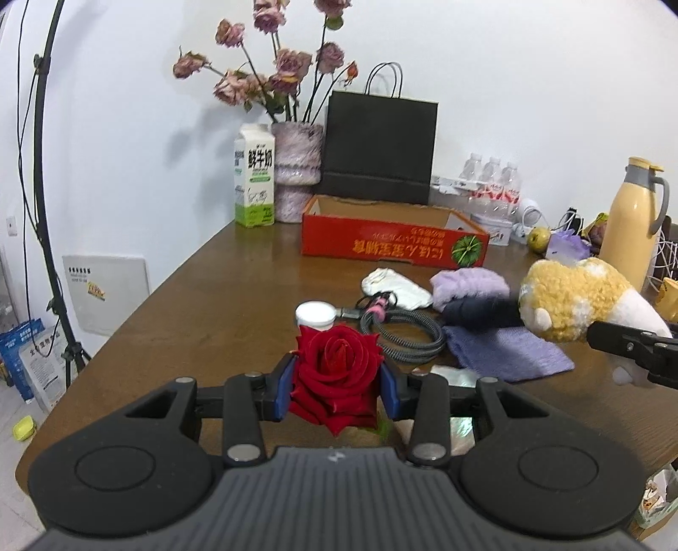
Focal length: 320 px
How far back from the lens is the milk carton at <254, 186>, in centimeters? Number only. 65.0
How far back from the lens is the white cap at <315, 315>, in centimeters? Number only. 31.7
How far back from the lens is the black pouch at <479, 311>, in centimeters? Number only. 26.2
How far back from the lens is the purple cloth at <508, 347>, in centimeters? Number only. 29.7
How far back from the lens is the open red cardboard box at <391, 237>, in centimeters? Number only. 50.8
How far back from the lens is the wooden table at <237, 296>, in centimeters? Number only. 37.6
